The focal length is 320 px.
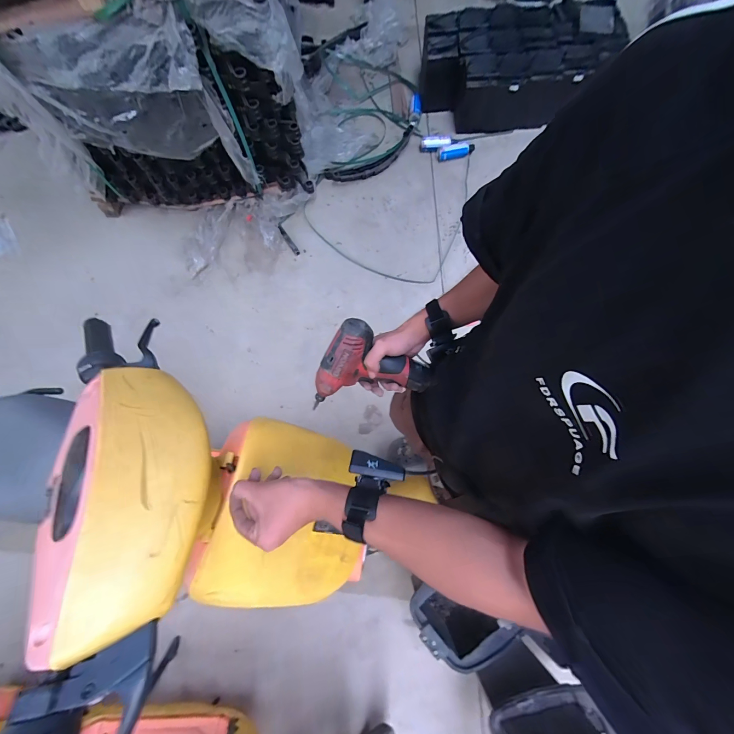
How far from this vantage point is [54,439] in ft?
2.25

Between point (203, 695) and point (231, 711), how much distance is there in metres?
0.22

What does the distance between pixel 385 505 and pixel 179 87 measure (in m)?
1.20

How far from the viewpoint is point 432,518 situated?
1.108 ft

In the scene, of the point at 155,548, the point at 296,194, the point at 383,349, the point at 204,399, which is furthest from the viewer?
the point at 296,194

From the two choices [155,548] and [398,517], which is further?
[398,517]

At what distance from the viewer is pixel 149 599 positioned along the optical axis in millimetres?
276

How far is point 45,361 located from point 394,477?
160.7 cm

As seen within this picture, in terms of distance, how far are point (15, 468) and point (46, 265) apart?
114.9 centimetres

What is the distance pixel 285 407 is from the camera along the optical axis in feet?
4.52

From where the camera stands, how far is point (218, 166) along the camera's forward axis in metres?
1.33

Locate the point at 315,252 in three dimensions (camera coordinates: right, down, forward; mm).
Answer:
(-250, -554, 1528)

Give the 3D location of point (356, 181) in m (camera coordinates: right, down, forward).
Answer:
(-0.056, -0.949, 1.622)

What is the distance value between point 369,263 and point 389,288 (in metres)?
0.17

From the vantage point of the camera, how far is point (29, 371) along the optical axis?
1.25 m

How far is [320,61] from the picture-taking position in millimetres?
1916

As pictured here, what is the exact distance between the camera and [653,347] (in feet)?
0.58

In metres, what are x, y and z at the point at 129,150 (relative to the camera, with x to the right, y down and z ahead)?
(-0.807, -0.738, 1.078)

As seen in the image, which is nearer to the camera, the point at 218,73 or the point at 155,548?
the point at 155,548

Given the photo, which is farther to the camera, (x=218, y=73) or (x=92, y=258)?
(x=92, y=258)

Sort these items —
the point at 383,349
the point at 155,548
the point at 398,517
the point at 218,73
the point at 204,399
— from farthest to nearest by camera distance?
the point at 204,399 > the point at 218,73 > the point at 383,349 > the point at 398,517 > the point at 155,548

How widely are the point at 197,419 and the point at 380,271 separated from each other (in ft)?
4.07

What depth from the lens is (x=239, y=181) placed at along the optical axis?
148.4 centimetres
